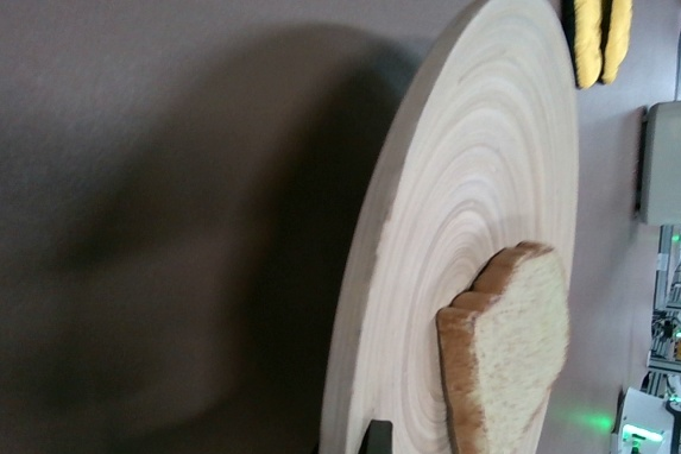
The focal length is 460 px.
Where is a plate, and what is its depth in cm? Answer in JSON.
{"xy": [475, 238], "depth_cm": 24.4}
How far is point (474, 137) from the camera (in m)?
0.212
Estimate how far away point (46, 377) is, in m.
0.111
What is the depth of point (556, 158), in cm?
29.6
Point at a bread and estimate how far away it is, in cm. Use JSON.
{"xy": [511, 357], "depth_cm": 25.8}
